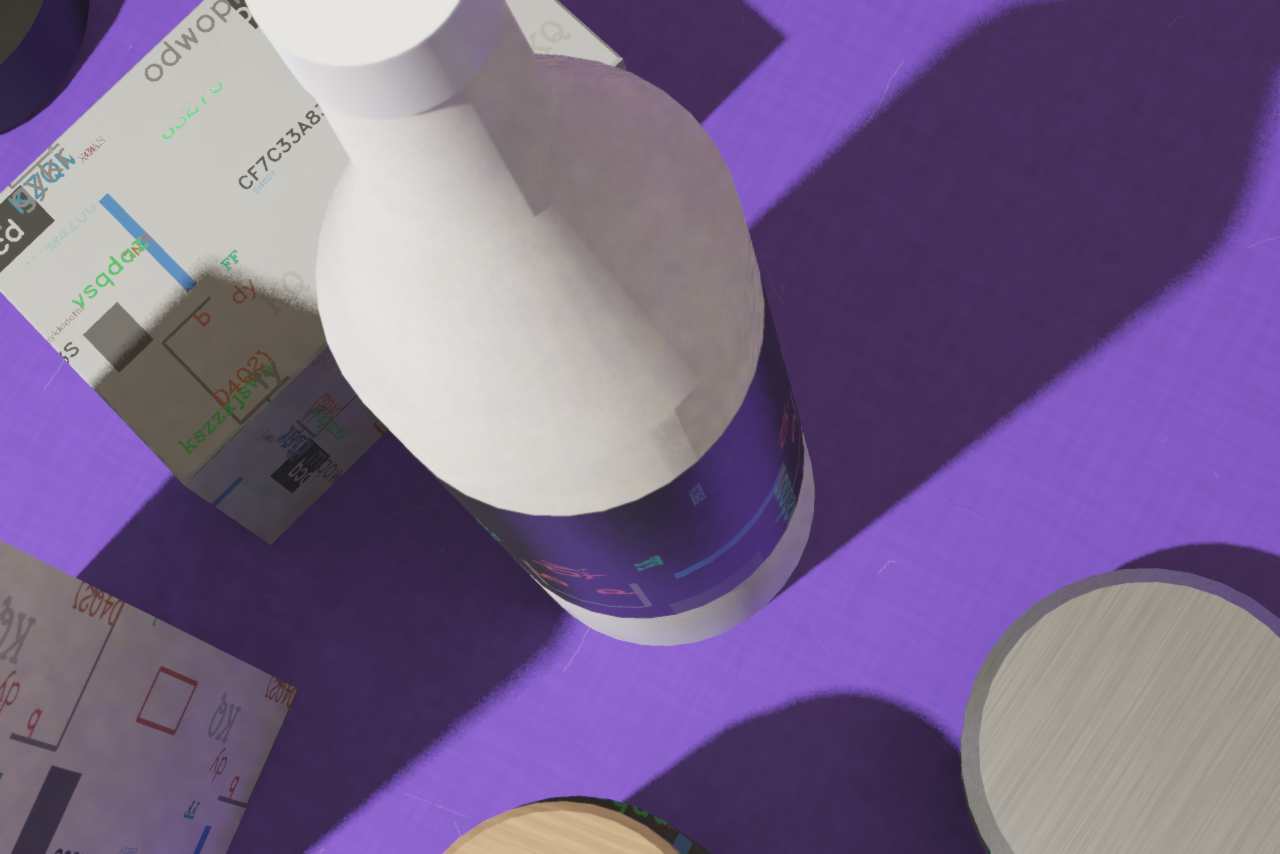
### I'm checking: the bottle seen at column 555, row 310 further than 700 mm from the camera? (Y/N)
N

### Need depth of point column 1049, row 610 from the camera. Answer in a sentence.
The estimated depth of point column 1049, row 610 from the camera is 510 mm.

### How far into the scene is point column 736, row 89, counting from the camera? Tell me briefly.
Point column 736, row 89 is at a depth of 591 mm.

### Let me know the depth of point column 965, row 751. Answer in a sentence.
The photo places point column 965, row 751 at a depth of 507 mm.

